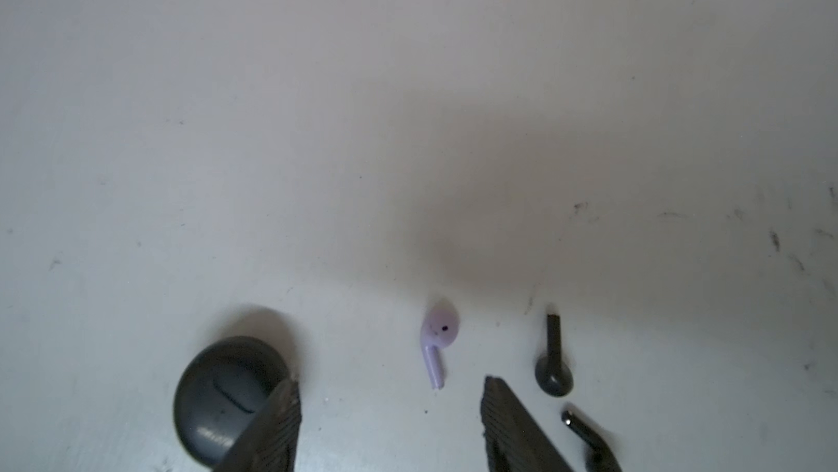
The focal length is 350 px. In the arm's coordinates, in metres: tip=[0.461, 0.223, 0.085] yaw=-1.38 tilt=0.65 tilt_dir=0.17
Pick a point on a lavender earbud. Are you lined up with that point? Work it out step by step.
Lavender earbud: at (438, 335)
Where the gripper would land if lowered vertically: (385, 344)
Error right in the picture: about 0.025 m
Error up in the picture: about 0.004 m
Picture right, in the arm's axes = (cos(yaw), sin(yaw)) = (cos(-1.38), sin(-1.38)) = (0.190, -0.982)
Picture up, in the arm's axes = (-sin(yaw), cos(yaw)) = (0.982, 0.190)
Move = error right * picture right + error up * picture up = 0.025 * (0.190, -0.982) + 0.004 * (0.982, 0.190) = (0.009, -0.024) m
Goal = tip + move = (0.461, 0.223) + (0.009, -0.024) = (0.470, 0.199) m
Length of the move = sqrt(0.009^2 + (-0.024)^2) = 0.026 m
Lined up (within 0.02 m)? 0.026 >= 0.02, so no
